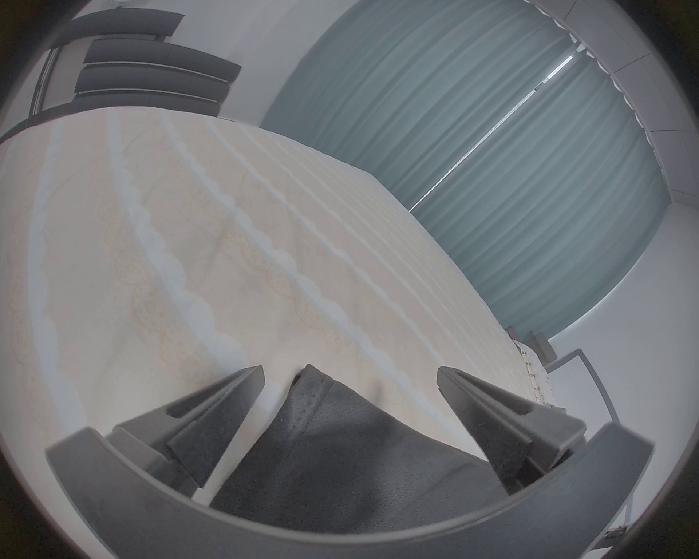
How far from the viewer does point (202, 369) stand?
0.220 feet

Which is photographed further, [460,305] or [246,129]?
[460,305]

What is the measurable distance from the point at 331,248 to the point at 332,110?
1.648 m

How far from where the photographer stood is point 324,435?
0.076m

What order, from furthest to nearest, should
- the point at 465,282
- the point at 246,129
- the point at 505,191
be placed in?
the point at 505,191 > the point at 465,282 > the point at 246,129

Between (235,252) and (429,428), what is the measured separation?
203mm

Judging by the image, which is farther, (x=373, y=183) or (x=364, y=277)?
(x=373, y=183)

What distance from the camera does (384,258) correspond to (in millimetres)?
285

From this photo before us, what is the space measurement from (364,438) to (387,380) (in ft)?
0.170

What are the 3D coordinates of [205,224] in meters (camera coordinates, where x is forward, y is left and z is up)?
(0.114, 0.103, 0.039)

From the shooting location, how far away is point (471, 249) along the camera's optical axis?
4.029 feet

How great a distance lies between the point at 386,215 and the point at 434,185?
93.6cm

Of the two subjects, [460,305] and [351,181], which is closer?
[460,305]

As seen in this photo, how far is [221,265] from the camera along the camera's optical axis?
10.5cm

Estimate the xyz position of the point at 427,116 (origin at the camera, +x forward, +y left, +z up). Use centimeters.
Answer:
(98.4, -54.1, 111.4)

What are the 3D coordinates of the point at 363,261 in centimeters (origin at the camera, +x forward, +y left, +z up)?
(23.4, -1.8, 2.2)

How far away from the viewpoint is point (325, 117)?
48.56 inches

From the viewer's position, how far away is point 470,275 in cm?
130.0

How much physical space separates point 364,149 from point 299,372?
1544mm

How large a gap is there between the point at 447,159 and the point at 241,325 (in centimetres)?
147.4

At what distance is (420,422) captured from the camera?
4.85 inches

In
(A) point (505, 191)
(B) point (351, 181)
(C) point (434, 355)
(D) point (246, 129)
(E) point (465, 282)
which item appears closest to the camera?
(C) point (434, 355)

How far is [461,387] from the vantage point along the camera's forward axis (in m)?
0.066
